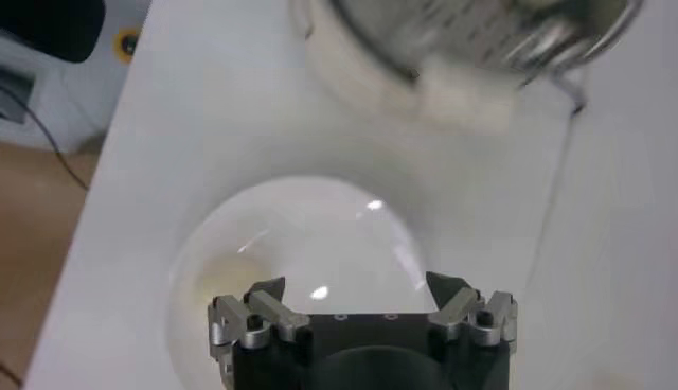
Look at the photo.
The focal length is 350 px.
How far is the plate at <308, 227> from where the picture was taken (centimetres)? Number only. 42.2
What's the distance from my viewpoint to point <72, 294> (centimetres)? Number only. 36.6
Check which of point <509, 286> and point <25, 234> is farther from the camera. point <25, 234>
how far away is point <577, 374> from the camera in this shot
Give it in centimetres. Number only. 43.3
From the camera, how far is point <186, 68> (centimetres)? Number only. 38.9
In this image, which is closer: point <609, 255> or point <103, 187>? point <103, 187>
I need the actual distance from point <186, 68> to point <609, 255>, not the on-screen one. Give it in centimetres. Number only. 56.2
